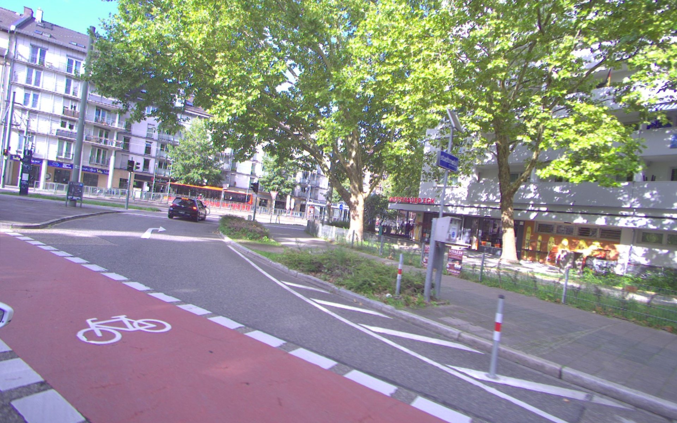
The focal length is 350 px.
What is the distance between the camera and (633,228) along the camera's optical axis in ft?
62.4

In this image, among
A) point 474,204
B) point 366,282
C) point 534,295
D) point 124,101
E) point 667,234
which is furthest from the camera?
point 474,204

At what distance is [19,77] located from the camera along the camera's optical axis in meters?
44.6

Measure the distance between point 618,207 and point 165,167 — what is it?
59.0 m

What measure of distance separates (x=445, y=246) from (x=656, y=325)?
485 cm

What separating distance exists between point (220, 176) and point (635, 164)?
5693cm

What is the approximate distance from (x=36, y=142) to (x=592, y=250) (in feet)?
203

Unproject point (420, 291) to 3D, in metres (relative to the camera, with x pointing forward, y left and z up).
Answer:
(7.29, -1.69, -1.42)

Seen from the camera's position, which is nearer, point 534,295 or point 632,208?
point 534,295

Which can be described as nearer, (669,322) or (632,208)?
(669,322)

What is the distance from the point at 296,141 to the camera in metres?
20.2

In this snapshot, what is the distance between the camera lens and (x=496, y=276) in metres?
12.0

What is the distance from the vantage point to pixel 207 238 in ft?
45.3

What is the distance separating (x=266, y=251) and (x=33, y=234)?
246 inches

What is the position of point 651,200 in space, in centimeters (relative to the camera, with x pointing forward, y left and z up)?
(1860, -1667, 106)

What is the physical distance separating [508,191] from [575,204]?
5738 mm

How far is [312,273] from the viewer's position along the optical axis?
8612 millimetres

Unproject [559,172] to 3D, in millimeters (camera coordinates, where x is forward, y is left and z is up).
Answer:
(11182, -7056, 1487)

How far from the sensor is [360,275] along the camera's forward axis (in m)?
7.64

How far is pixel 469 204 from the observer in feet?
91.6

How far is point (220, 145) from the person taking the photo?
2460cm

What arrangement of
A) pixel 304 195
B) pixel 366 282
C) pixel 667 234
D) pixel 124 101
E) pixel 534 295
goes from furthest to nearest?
pixel 304 195 → pixel 667 234 → pixel 124 101 → pixel 534 295 → pixel 366 282

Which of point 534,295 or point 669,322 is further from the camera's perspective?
point 534,295
